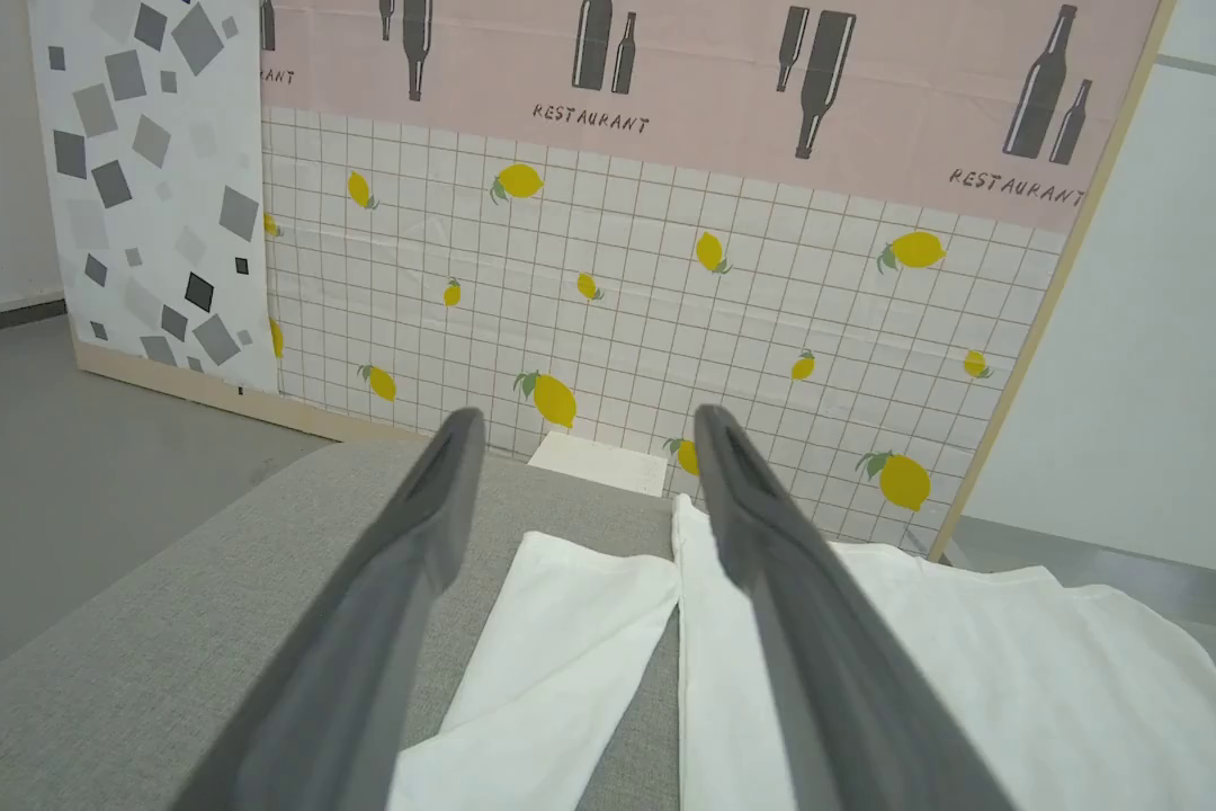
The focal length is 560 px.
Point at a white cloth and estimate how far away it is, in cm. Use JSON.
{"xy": [586, 604], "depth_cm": 32.7}
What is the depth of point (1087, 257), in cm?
88.4
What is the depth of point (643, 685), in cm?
28.0
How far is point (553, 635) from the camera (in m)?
0.30
